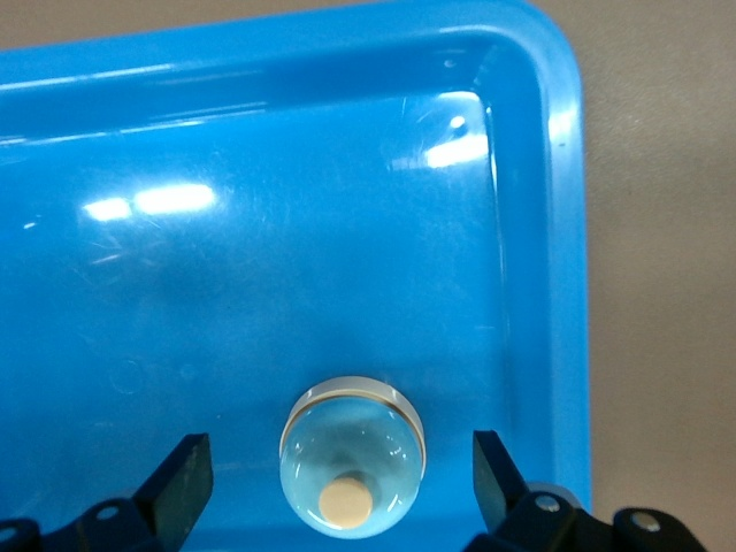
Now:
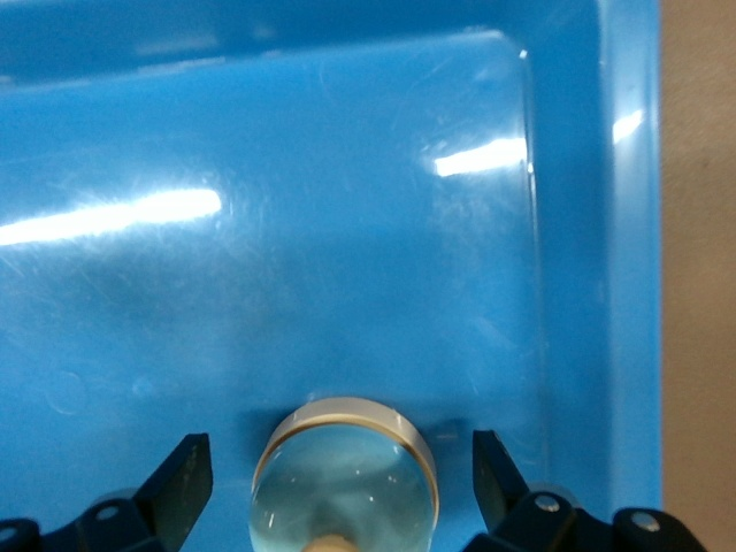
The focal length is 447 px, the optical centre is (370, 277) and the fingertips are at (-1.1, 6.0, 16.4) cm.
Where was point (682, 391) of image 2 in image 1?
[614, 367]
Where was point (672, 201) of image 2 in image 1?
[604, 220]
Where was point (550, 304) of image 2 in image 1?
[510, 301]
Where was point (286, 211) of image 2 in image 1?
[298, 223]
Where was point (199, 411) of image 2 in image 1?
[235, 389]
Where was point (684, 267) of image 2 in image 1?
[615, 271]
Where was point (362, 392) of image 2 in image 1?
[364, 371]
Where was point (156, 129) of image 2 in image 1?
[191, 160]
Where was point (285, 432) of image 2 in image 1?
[303, 406]
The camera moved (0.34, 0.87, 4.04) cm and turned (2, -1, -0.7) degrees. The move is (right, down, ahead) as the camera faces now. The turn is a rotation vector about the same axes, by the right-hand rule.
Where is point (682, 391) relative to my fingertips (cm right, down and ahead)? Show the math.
Same point in image 1: (614, 367)
Lens distortion: small
With the camera's turn undone = (614, 367) rotated by (-2, 1, 0.7) degrees = (625, 387)
Shift in x = 625 − 682 = -57 px
Pixels from centre = 625 − 370 = 255 px
Depth = (focal length × move right − pixels from centre × move ahead) / shift = (447 × 0.34 − 255 × 4.04) / (-57) = (151.98 − 1030.2) / (-57) = -878.22 / (-57) = 15.4 cm
Right of the camera ≈ 10.9 cm
Down from the camera ≈ 4.0 cm
Offset = (right, down, depth) − fingertips = (10.9, 4.0, 15.4) − (-1.1, 6.0, 16.4) = (12.0, -2.0, -1.0) cm
Between the fingers? no
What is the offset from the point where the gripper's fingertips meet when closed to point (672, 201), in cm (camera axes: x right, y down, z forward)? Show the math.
Same point in image 1: (604, 220)
Lens distortion: small
With the camera's turn undone = (604, 220) rotated by (-2, 1, 0.7) degrees = (614, 238)
Shift in x = 614 − 672 = -58 px
Pixels from centre = 614 − 370 = 244 px
Depth = (focal length × move right − pixels from centre × move ahead) / shift = (447 × 0.34 − 244 × 4.04) / (-58) = (151.98 − 985.76) / (-58) = -833.78 / (-58) = 14.4 cm
Right of the camera = (x − centre x) × depth / focal length = (672 − 370) × 14.4 / 447 = 9.7 cm
Down from the camera = (y − centre y) × depth / focal length = (201 − 277) × 14.4 / 447 = -2.4 cm
Offset = (right, down, depth) − fingertips = (9.7, -2.4, 14.4) − (-1.1, 6.0, 16.4) = (10.8, -8.4, -2.0) cm
Between the fingers? no
